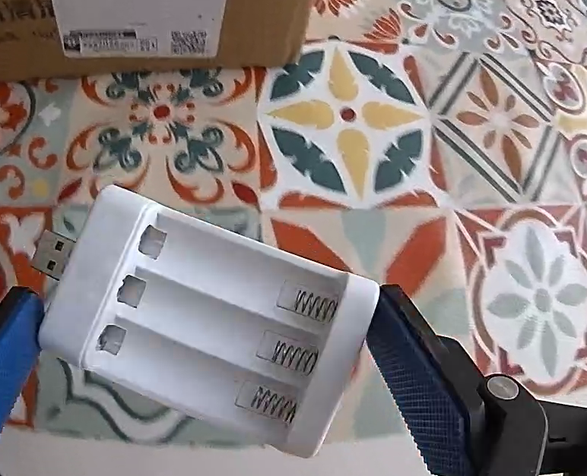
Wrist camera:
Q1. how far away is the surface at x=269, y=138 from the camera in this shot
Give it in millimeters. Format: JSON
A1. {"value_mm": 217}

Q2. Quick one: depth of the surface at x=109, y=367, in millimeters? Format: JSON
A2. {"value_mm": 105}

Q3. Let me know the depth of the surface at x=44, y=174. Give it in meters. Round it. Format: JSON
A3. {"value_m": 0.19}

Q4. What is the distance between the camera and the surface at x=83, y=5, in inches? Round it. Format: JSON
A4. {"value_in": 6}

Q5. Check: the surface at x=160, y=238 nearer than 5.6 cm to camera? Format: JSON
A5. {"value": false}

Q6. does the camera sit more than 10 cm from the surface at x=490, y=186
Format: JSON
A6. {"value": true}

